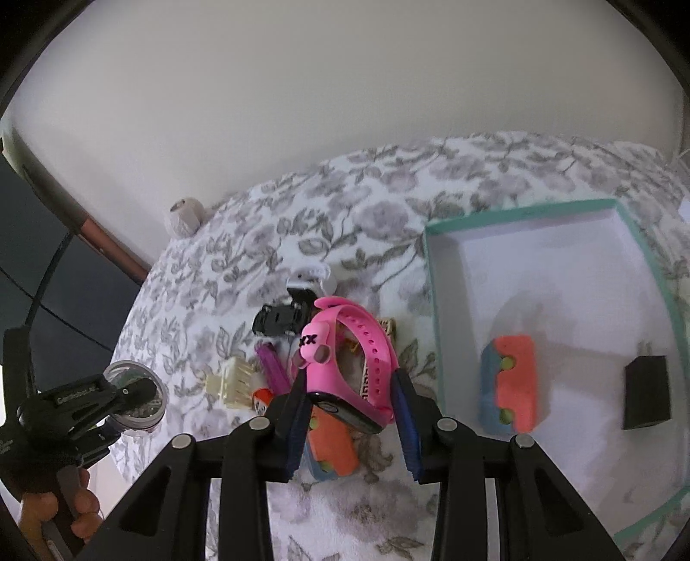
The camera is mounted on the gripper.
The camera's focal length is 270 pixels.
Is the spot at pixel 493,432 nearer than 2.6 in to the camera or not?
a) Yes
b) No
b)

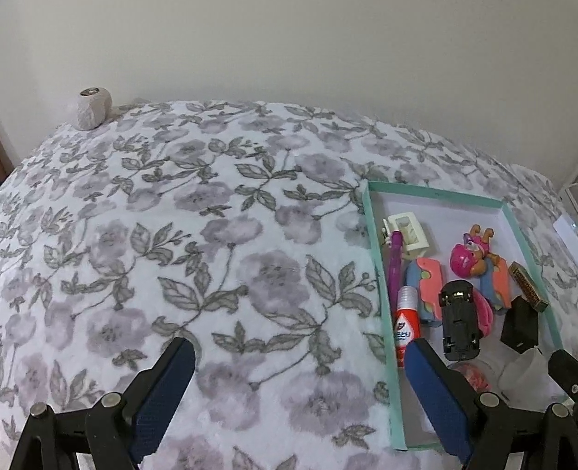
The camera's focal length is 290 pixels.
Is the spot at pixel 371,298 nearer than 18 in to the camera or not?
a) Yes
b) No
a)

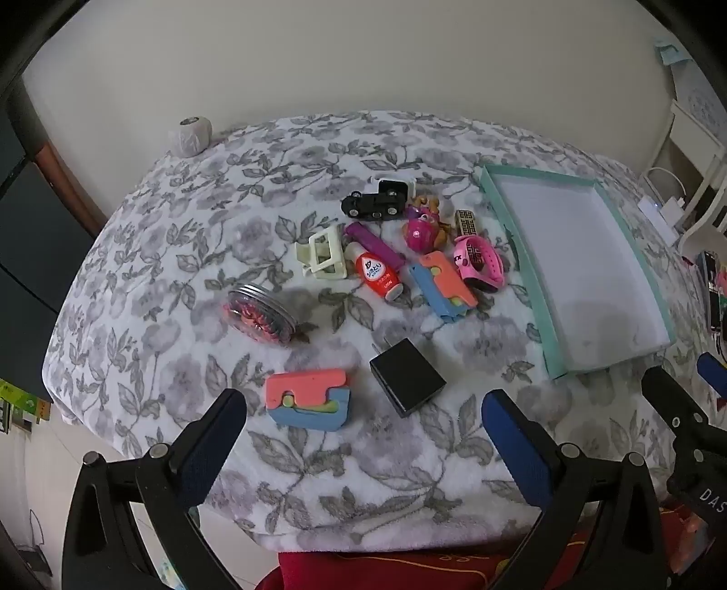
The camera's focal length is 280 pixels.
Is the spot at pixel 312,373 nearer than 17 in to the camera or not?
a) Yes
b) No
a)

